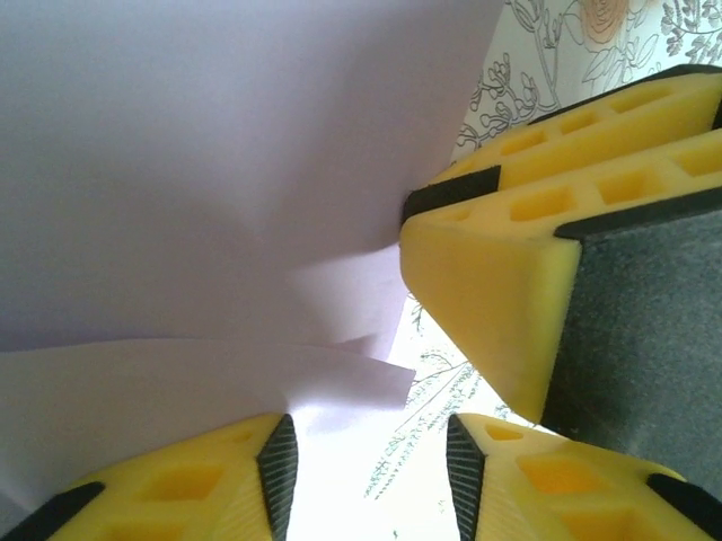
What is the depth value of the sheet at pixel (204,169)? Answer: Roughly 0.070 meters
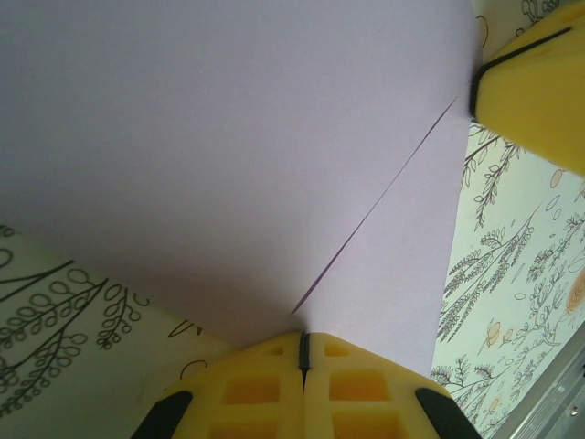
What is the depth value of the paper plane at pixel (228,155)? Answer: Roughly 0.065 meters
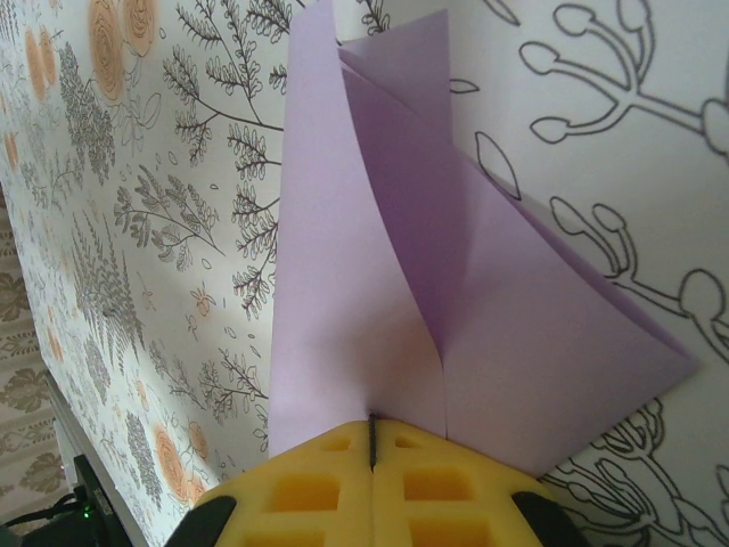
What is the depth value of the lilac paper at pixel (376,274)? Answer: Roughly 0.082 meters
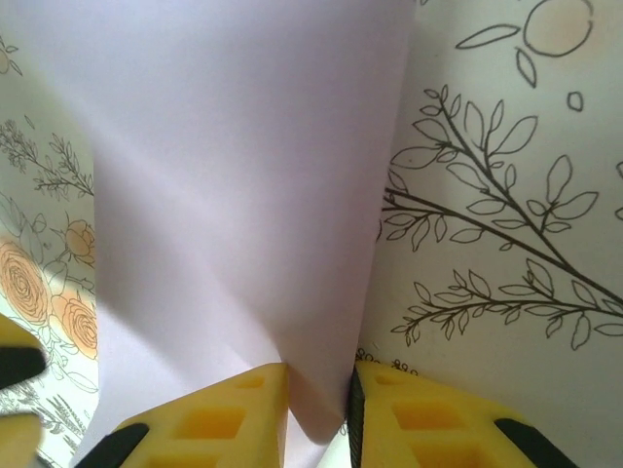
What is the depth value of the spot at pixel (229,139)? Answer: Roughly 0.091 meters
